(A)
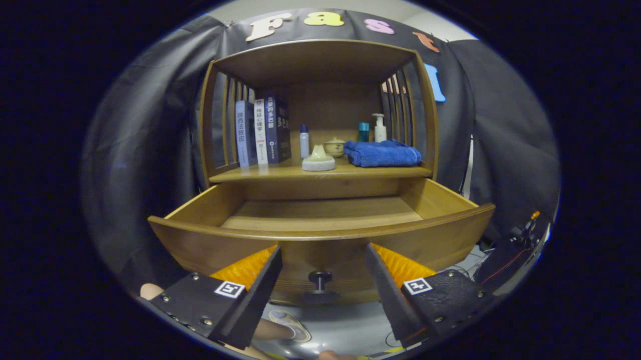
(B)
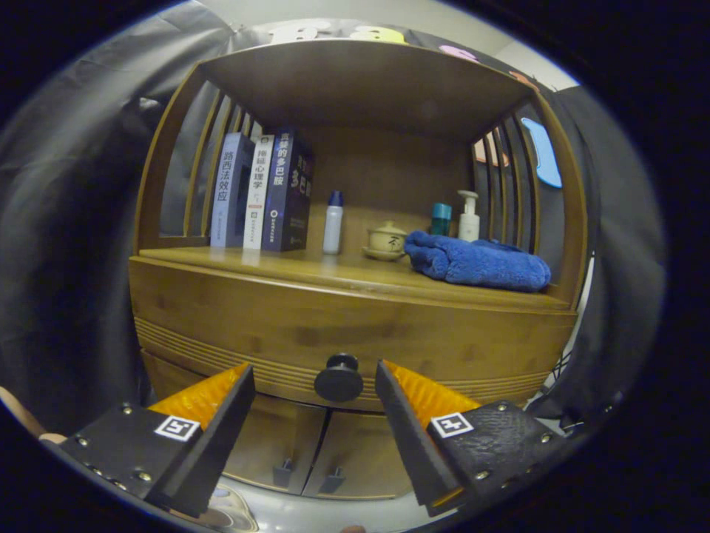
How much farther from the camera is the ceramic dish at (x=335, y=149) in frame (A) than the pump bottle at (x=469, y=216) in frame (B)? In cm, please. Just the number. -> 7.8
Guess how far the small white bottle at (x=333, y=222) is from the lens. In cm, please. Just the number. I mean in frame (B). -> 44.1
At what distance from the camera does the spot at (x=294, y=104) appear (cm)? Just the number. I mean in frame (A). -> 58.5
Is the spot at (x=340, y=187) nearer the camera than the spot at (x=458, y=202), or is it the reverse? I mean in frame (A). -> spot at (x=458, y=202)
